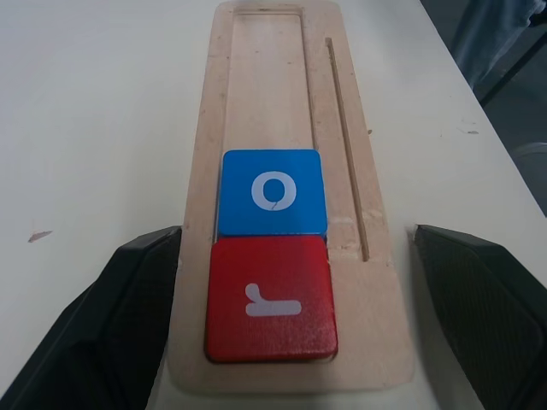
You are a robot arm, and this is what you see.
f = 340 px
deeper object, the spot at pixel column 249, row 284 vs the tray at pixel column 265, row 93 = tray at pixel column 265, row 93
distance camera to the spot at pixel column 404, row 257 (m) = 0.105
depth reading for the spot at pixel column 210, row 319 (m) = 0.075
